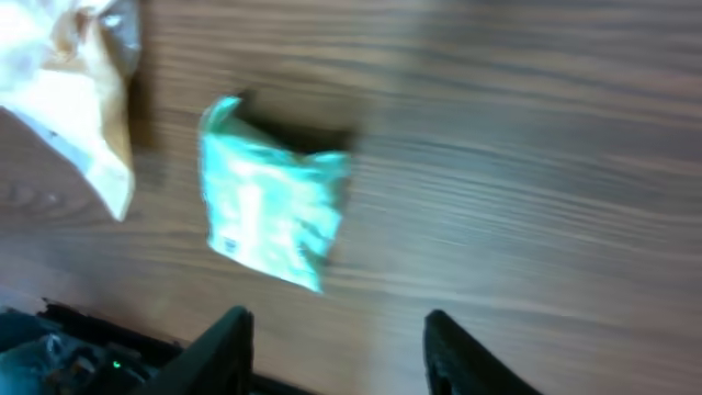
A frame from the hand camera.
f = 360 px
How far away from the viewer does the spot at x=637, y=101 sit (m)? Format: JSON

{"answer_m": 0.130}

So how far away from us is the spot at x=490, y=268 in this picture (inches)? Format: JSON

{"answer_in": 7.7}

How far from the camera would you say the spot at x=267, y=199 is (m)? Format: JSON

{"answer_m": 0.186}

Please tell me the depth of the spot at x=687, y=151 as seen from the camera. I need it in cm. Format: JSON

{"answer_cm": 13.5}

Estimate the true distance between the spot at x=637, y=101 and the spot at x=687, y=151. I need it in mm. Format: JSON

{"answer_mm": 29}

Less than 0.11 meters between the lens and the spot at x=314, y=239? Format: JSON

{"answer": false}

